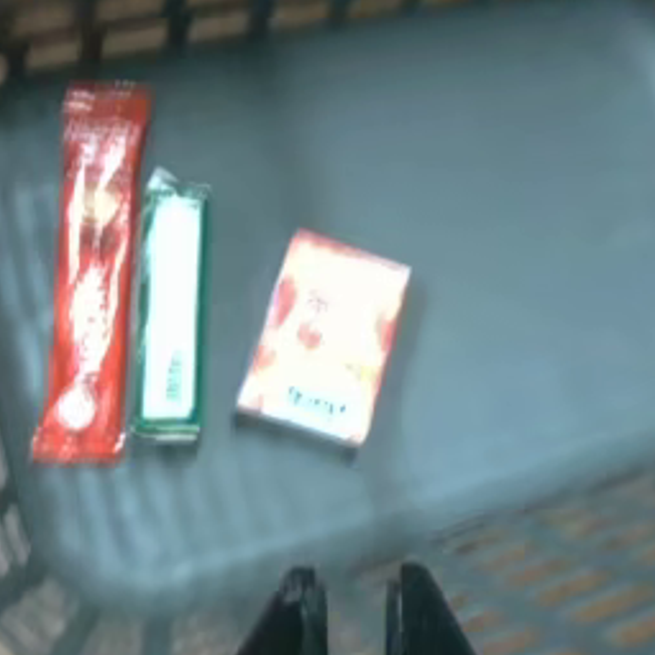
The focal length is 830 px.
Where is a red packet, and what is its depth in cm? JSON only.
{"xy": [313, 382], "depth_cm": 31.4}
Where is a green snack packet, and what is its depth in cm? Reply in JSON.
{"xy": [170, 351], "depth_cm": 31.2}
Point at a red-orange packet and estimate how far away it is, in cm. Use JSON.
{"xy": [108, 108], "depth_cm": 32.4}
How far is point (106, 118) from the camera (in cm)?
32.2
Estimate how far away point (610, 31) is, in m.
0.411
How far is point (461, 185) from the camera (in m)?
0.384
